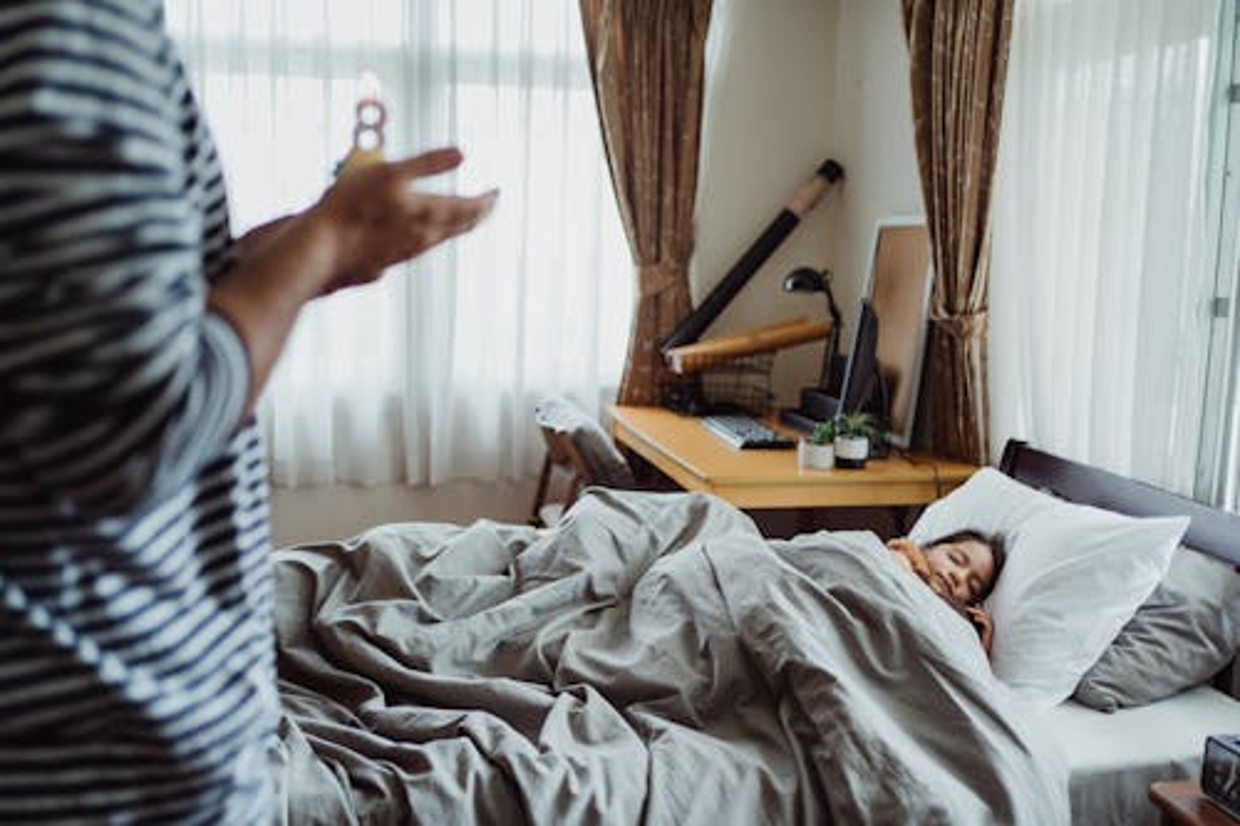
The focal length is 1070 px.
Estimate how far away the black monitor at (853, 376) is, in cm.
286.9
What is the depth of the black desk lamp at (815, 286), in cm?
315.4
